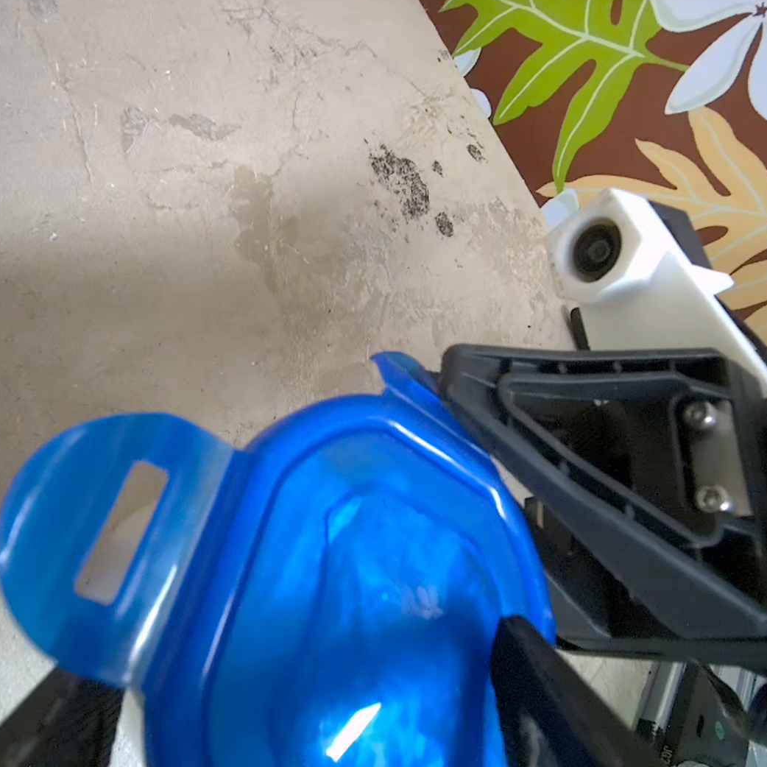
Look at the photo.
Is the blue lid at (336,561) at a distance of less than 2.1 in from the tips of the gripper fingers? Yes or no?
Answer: yes
